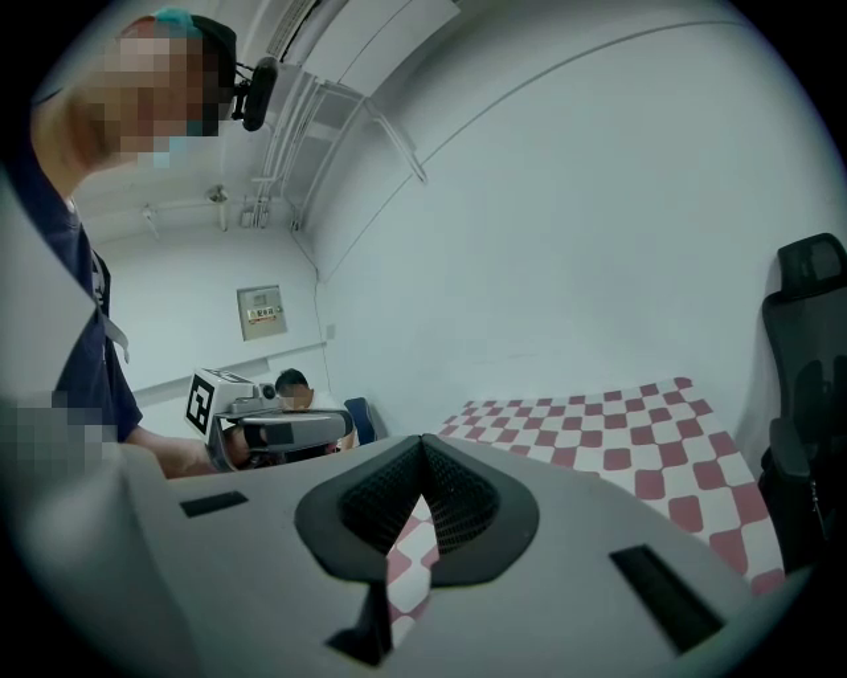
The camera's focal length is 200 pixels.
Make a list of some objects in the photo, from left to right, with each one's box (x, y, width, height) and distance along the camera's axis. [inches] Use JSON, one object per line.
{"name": "metal electrical panel", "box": [237, 285, 49, 55], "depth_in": 68.2}
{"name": "blue chair", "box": [344, 397, 33, 49], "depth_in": 67.8}

